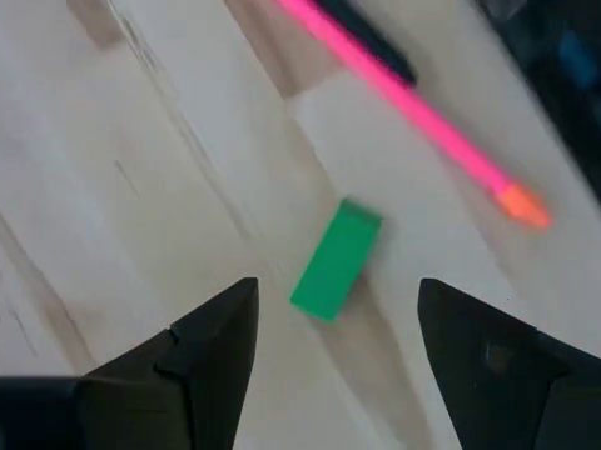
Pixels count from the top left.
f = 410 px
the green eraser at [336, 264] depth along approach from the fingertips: 5.8 centimeters
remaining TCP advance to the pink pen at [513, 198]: 7.1 centimeters
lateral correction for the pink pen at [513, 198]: Right
